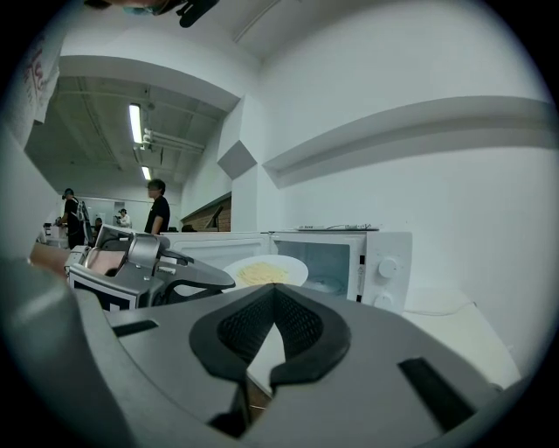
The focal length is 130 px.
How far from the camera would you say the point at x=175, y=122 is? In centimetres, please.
196.1
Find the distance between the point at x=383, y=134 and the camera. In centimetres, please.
48.4
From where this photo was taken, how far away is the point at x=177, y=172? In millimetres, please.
3872
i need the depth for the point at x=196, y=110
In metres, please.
1.768
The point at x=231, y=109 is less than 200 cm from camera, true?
Yep.
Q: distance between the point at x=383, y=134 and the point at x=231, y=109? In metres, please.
1.257
